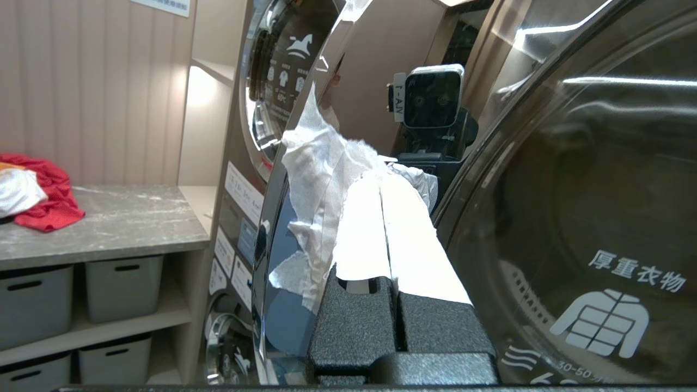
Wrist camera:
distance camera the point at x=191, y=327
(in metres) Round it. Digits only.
1.5
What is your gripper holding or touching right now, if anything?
Crumpled white tissue-like material
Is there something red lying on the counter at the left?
Yes, a red cloth item
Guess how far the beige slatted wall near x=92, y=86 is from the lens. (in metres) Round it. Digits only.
1.4
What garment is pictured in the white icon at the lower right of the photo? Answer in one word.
Jacket
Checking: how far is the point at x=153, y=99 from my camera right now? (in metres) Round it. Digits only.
1.5
